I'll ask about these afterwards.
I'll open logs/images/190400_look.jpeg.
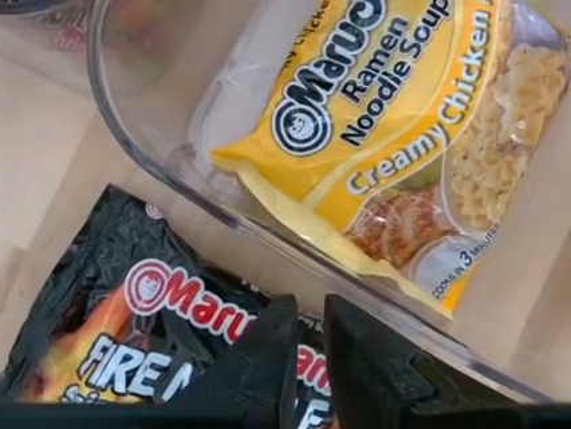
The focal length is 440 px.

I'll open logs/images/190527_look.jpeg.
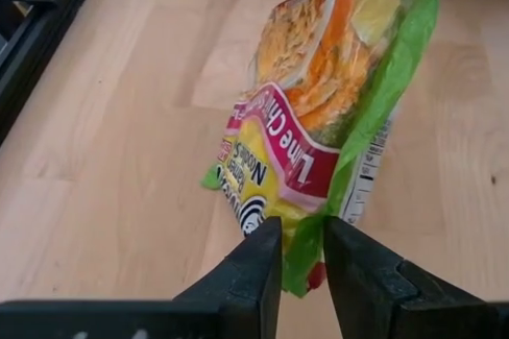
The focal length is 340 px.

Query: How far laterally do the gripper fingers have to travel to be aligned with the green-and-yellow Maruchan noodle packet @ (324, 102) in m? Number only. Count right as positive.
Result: +0.005
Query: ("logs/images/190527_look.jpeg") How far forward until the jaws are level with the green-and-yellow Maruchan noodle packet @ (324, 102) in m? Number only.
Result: 0.007
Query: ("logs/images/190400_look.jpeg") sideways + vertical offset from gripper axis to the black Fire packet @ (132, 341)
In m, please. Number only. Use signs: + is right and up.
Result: [-0.067, -0.039]
